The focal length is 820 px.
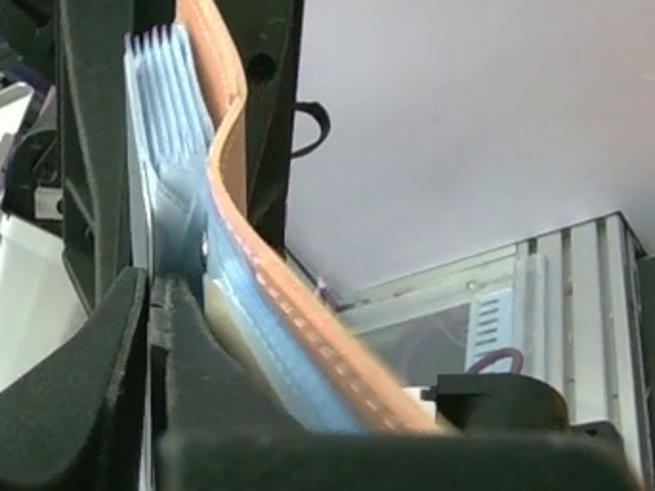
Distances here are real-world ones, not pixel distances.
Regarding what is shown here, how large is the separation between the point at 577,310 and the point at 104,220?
557mm

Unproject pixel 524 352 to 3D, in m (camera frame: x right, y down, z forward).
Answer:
(0.149, 0.082, 0.681)

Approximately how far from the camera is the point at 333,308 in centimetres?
85.9

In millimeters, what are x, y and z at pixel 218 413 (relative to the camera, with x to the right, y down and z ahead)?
(-11, 17, 83)

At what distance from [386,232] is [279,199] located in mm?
556

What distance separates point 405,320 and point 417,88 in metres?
0.221

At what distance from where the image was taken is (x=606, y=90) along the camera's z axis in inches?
25.80

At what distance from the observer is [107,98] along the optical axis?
19.4 cm

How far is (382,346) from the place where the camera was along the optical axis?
2.560ft

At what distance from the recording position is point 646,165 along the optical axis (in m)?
0.692

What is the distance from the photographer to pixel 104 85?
19.5 cm

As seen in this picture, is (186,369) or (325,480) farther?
(186,369)

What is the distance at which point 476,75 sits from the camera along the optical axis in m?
0.668

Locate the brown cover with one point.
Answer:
(228, 167)

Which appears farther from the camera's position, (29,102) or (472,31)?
(472,31)

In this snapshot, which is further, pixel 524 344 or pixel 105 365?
pixel 524 344

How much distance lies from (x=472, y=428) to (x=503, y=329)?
261 millimetres

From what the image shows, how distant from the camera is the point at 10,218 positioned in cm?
34.8
